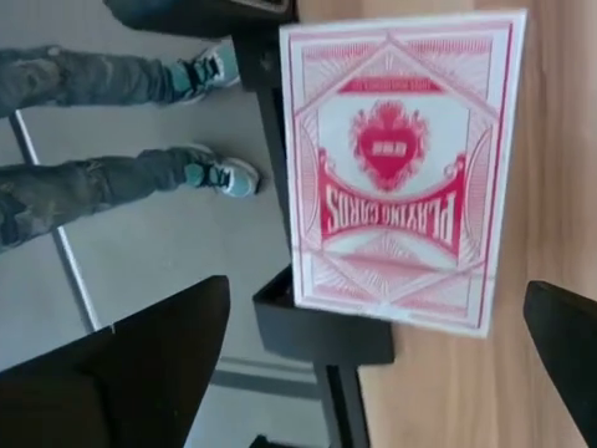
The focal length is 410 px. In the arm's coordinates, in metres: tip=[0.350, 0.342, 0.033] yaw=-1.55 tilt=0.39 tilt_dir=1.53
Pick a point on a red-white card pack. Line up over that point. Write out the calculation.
Red-white card pack: at (397, 168)
Going straight down, the gripper lands at: (398, 267)
Gap right in the image ≈ -0.001 m
Gap up in the image ≈ 0.031 m
Image right, in the arm's axes = (cos(yaw), sin(yaw)) = (cos(-1.55), sin(-1.55)) = (0.021, -1.000)
Image up, in the arm's axes = (-sin(yaw), cos(yaw)) = (1.000, 0.021)
Move = gap right * image right + gap up * image up = -0.001 * (0.021, -1.000) + 0.031 * (1.000, 0.021) = (0.031, 0.002) m
Target = tip + move = (0.350, 0.342) + (0.031, 0.002) = (0.381, 0.344) m
Distance to move = sqrt(0.031^2 + 0.002^2) = 0.031 m
Lined up already (within 0.02 m)? 0.031 >= 0.02, so no
